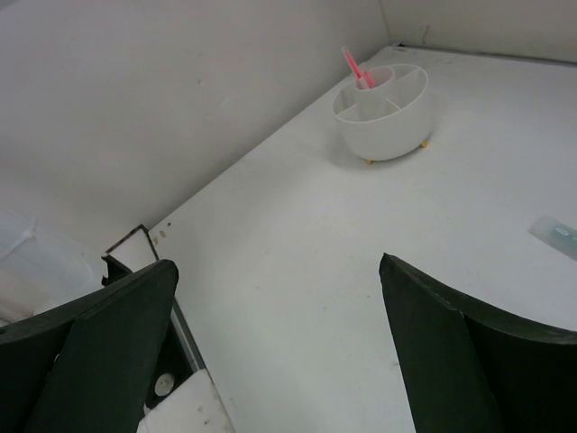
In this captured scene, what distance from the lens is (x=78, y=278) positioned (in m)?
0.40

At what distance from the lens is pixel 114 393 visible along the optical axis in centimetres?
9.8

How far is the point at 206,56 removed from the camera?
0.68m

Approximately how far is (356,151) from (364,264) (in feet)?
0.66

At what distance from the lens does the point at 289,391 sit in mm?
396

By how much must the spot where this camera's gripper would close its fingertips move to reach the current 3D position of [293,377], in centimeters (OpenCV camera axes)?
(0.9, 16.2, 25.6)

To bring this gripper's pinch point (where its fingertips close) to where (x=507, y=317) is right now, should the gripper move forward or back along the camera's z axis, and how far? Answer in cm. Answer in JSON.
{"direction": "back", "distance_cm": 6.6}

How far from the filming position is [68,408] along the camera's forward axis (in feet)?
0.26

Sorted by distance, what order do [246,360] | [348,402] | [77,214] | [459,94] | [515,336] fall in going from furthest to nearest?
[77,214] → [459,94] → [246,360] → [348,402] → [515,336]

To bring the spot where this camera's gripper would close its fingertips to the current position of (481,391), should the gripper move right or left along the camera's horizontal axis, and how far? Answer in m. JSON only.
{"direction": "right", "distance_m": 0.043}

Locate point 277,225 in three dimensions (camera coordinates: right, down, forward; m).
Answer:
(-0.021, 0.010, 0.589)

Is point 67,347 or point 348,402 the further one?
point 348,402

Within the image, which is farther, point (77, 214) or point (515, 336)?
point (77, 214)

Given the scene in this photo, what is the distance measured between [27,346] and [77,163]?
68.0 cm

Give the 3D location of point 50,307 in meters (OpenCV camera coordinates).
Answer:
(-0.482, 0.177, 0.706)

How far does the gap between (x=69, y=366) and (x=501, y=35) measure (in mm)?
791

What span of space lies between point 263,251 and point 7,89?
1.546 ft

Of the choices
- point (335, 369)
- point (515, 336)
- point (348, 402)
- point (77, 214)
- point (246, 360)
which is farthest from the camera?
point (77, 214)

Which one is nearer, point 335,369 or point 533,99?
point 335,369

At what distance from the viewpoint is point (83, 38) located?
569mm

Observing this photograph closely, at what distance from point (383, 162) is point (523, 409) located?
543mm

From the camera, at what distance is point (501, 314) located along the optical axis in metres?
0.08

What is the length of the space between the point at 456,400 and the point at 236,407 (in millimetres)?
387

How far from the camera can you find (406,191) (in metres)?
0.52

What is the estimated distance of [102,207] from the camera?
70.1 cm

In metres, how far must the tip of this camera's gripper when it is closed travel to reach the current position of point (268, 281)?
0.38

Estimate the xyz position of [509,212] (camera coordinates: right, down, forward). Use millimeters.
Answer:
(265, -8, 426)
